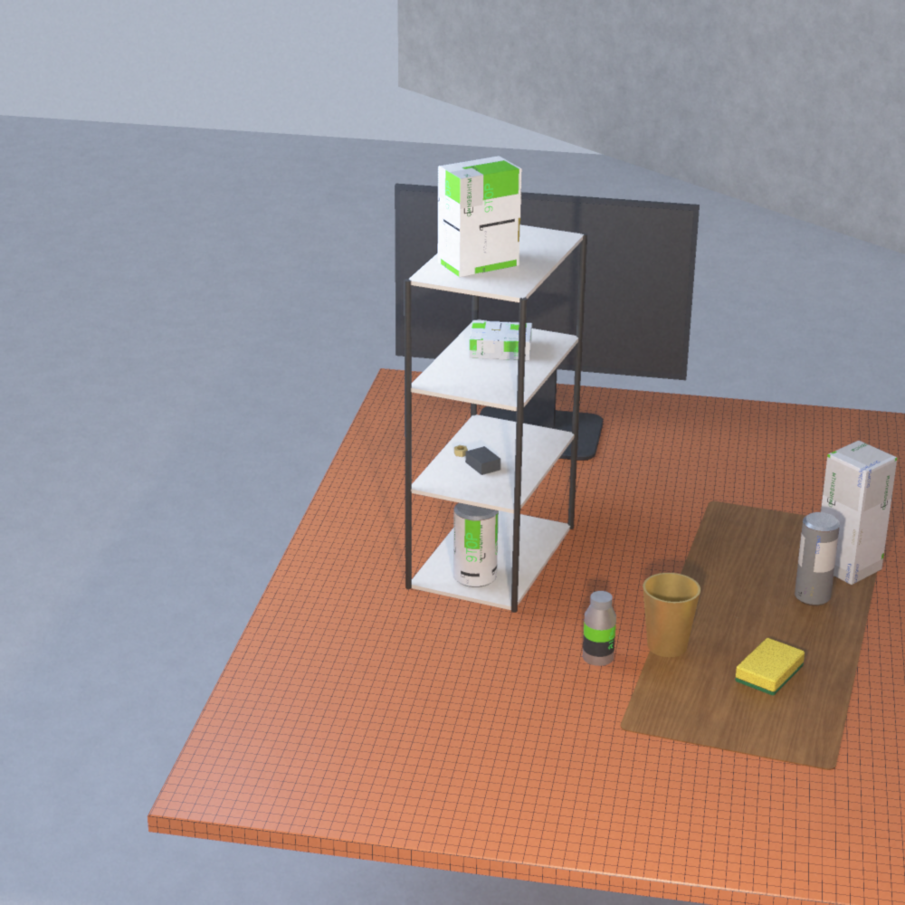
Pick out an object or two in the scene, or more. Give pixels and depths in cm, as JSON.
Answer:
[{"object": "bottle", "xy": [599, 630], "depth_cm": 250.3}, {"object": "cup", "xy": [670, 612], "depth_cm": 250.2}]

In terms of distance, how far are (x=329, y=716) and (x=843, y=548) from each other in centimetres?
83.6

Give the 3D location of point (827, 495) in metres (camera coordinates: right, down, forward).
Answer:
(0.564, 0.065, 2.708)

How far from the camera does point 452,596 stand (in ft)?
8.817

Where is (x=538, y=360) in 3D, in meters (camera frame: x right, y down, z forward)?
(0.127, -0.135, 2.641)

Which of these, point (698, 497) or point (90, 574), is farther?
point (90, 574)

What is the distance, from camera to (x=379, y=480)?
3.010 metres

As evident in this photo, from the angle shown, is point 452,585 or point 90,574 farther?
point 90,574

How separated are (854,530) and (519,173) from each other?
0.744m

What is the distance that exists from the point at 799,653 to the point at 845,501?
286 millimetres

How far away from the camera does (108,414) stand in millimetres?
5004

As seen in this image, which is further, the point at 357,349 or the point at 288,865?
the point at 357,349

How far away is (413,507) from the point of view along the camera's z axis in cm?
292.9

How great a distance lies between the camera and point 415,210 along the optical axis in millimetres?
3009

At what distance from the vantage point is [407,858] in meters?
2.189

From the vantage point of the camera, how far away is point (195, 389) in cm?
514.8

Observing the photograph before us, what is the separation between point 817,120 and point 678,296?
3485 millimetres

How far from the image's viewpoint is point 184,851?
3.378m
